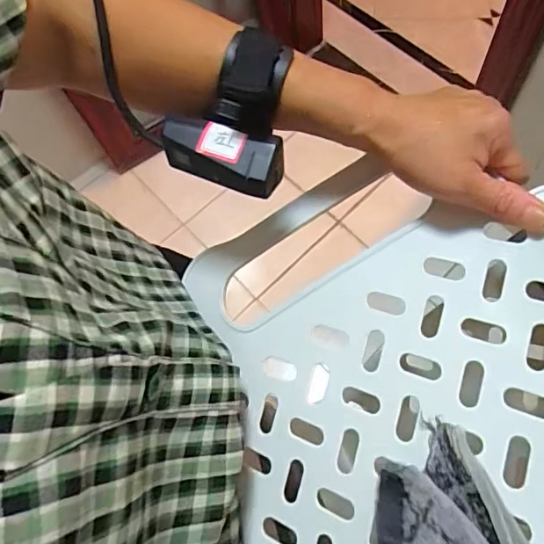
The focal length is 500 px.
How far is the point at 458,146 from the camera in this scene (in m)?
0.249

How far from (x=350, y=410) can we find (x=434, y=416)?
4.8 centimetres

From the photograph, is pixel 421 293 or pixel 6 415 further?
pixel 421 293

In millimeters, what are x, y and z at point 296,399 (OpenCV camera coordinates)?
(17, 74, 314)

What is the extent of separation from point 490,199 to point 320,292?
0.380 ft

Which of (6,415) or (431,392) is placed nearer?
(6,415)

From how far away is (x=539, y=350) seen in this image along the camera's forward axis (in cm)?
24.5

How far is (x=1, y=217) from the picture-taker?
184 mm

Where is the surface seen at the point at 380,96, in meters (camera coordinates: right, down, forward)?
(0.062, -0.099, 0.262)

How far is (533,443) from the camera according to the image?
0.795ft

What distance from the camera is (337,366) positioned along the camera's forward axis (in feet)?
0.991

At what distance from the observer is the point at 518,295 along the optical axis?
0.832 feet

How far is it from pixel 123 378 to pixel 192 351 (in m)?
0.079

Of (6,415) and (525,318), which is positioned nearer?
(6,415)

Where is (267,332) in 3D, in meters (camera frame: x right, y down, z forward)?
(-0.001, 0.037, 0.330)

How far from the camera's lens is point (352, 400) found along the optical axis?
0.963 ft

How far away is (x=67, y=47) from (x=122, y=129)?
0.069 metres

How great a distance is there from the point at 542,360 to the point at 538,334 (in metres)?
0.013

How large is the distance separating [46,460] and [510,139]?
0.246 meters

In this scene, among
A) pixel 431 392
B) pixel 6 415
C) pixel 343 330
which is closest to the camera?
pixel 6 415

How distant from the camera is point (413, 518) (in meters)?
0.248

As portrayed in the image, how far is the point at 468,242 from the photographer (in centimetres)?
27.1

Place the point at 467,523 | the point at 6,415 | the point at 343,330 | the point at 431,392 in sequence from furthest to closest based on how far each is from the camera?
the point at 343,330 → the point at 431,392 → the point at 467,523 → the point at 6,415
